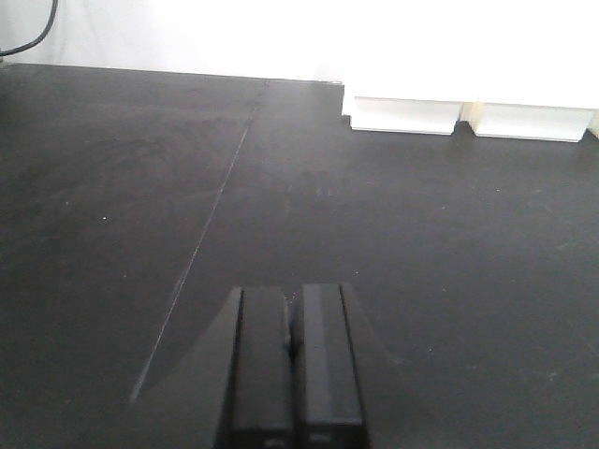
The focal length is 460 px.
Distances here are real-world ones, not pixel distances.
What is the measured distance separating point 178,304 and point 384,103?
0.362m

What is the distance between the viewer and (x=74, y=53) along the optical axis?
0.785 meters

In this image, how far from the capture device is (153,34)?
75.9 centimetres

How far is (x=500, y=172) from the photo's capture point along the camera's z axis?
505 mm

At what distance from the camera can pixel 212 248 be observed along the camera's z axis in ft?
1.235

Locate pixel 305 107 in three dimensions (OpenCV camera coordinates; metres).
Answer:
(0.021, -0.136, 0.653)

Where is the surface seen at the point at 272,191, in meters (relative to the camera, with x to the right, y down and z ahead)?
(-0.018, -0.012, 0.455)

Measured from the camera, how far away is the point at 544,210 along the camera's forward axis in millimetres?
444

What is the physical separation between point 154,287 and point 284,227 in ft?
0.399

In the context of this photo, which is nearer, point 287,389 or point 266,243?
point 287,389

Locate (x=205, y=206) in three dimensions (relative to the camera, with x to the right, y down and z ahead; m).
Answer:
(-0.079, 0.002, 0.428)

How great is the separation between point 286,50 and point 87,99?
31.4 centimetres

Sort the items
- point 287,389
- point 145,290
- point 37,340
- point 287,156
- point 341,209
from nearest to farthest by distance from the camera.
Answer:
1. point 287,389
2. point 37,340
3. point 145,290
4. point 341,209
5. point 287,156

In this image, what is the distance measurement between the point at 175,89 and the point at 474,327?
0.547 m

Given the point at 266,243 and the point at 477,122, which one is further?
the point at 477,122

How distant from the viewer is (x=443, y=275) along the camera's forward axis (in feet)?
1.176

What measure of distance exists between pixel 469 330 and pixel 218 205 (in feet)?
0.774

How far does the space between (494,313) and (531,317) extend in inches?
0.98

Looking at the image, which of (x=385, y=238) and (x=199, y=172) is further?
(x=199, y=172)

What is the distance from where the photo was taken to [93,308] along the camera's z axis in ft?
1.038

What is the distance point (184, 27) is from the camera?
0.750 m

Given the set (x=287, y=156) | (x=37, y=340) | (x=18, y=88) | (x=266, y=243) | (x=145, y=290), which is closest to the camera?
(x=37, y=340)

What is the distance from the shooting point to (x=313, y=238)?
0.391 metres
